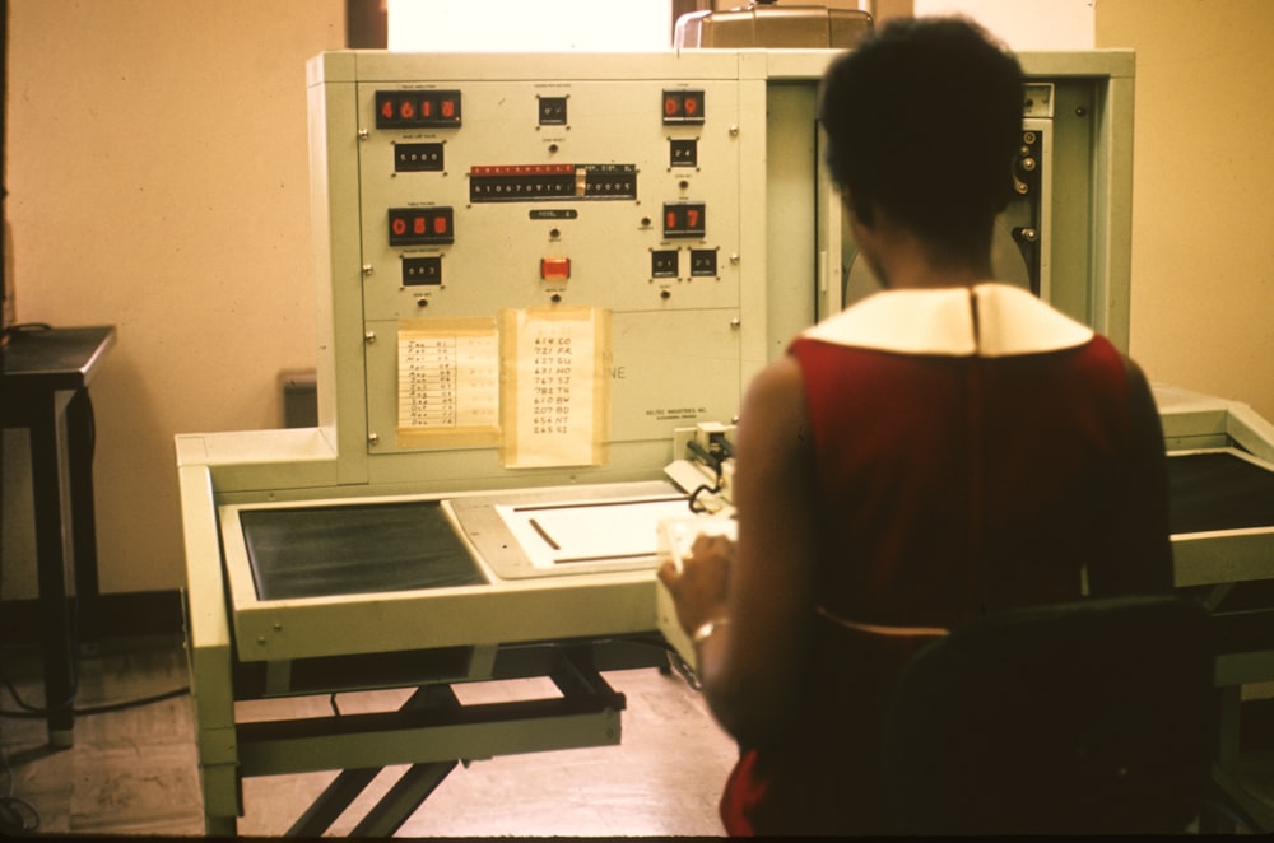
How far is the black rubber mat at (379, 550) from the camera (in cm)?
183.4
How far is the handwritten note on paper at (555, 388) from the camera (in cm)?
211.9
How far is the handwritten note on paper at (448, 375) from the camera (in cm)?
208.0
